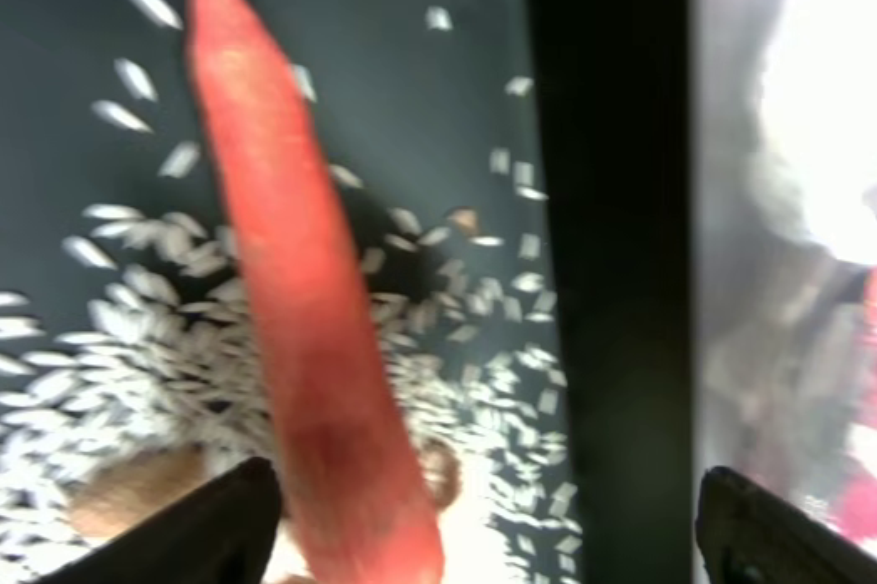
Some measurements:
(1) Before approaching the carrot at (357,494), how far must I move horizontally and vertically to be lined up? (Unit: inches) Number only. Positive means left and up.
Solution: [1.0, -0.4]
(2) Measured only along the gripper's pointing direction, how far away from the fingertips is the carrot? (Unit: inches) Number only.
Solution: 0.3
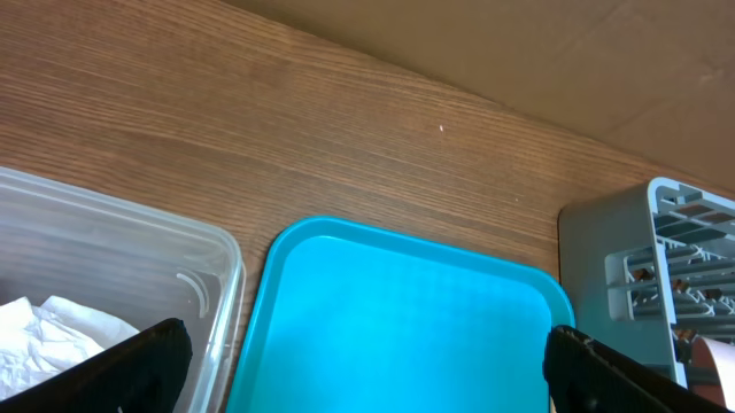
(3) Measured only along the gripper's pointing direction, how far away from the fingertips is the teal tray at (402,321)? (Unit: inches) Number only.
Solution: 7.2
